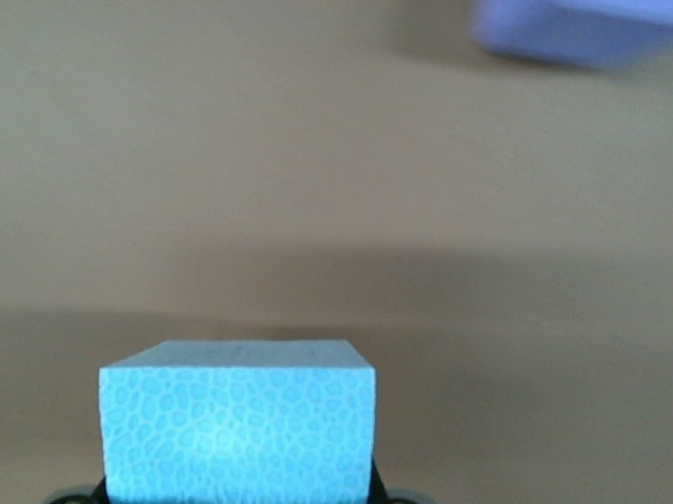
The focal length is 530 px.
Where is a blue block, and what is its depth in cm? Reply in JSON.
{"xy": [238, 442], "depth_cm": 12.0}
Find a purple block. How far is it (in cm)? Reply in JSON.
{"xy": [585, 0], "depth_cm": 17.3}
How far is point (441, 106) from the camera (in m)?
0.234
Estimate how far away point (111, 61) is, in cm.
22.5
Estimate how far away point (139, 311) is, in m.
0.243
